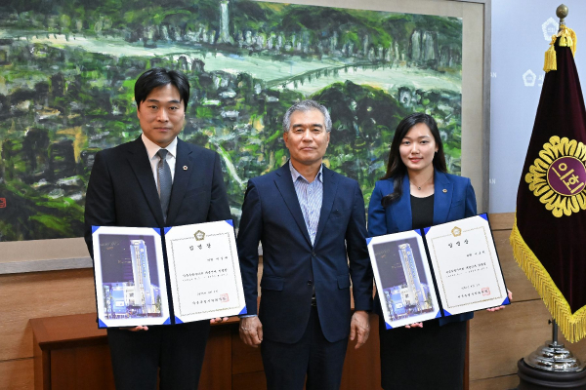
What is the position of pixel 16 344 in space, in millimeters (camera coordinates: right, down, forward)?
(-1227, 664, 2363)

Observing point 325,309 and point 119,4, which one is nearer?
point 325,309

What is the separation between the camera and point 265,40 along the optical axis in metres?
2.72

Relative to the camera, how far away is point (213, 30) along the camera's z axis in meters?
2.61

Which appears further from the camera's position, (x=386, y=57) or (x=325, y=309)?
(x=386, y=57)

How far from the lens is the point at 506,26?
3.22 metres

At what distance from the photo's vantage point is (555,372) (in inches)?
114

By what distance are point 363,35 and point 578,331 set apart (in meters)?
1.93

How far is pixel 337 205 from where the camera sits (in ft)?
6.34

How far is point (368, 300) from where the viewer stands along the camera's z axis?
1982 mm

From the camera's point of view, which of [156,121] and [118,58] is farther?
[118,58]

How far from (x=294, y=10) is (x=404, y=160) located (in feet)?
3.81

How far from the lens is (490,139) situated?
3240 mm

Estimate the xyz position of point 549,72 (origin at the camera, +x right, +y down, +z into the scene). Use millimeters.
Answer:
(1349, -645, 2807)

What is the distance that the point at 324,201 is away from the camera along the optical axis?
1917mm

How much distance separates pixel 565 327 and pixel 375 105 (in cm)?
153

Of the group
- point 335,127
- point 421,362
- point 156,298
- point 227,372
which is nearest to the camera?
point 156,298

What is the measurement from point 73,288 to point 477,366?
2.41m

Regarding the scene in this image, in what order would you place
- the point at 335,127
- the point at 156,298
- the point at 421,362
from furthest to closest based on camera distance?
1. the point at 335,127
2. the point at 421,362
3. the point at 156,298

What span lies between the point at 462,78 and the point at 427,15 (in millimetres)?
422

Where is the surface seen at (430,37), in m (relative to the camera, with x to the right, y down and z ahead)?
(0.79, -0.91, 3.07)

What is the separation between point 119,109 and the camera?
247cm

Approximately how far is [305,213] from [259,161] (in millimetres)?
889
